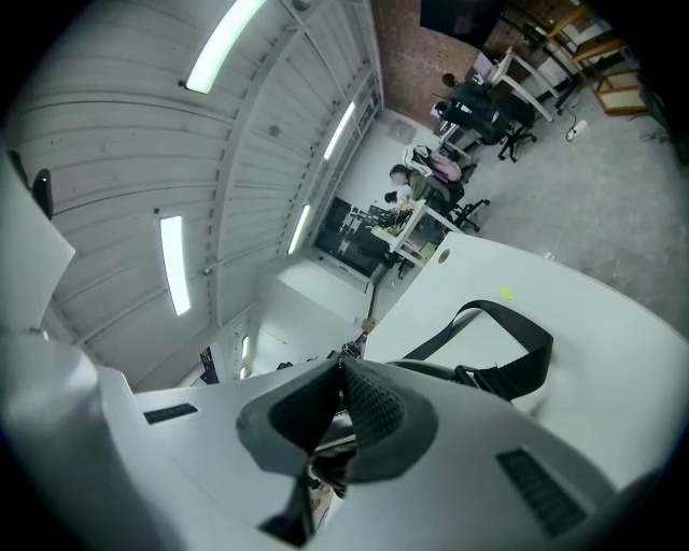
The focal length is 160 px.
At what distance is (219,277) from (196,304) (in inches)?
27.48

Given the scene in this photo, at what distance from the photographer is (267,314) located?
4002 millimetres

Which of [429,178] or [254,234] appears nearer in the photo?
[429,178]

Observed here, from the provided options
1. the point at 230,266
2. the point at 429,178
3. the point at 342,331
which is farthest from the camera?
the point at 342,331

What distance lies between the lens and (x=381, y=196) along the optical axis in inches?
158.07

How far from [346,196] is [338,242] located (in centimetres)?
136.1

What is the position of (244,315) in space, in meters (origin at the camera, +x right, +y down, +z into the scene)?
(-2.727, 1.009, 4.020)

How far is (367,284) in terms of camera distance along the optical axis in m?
4.926

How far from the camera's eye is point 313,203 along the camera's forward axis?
4011 millimetres

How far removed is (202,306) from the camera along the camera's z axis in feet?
7.586

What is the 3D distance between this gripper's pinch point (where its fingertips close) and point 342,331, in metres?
3.613

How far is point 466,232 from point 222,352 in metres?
5.487

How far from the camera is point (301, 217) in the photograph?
3.195 meters

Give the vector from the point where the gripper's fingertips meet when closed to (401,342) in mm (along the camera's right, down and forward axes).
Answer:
(188, 148, 371)

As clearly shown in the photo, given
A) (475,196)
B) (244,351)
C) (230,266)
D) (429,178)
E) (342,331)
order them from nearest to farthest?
(429,178) → (475,196) → (230,266) → (342,331) → (244,351)

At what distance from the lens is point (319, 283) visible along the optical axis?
3967 mm

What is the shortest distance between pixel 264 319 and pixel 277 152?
387.0 centimetres

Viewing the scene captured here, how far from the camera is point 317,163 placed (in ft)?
9.555

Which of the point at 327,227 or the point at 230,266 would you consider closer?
the point at 230,266

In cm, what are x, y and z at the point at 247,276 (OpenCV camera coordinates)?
(-211.4, -7.2, 324.2)

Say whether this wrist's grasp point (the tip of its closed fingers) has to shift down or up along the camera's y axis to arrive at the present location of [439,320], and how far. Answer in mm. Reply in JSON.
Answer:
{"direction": "down", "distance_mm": 48}

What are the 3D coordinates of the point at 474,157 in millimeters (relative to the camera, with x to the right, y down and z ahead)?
(2690, -2514, 2323)

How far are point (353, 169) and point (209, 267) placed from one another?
407.6cm

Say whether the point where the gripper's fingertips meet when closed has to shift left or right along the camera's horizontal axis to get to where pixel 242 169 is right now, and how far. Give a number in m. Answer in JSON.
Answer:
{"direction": "left", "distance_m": 1.319}

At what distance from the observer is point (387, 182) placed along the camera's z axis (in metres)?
3.834

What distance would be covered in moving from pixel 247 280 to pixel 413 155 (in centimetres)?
375.4

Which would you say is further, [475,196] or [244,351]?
[244,351]
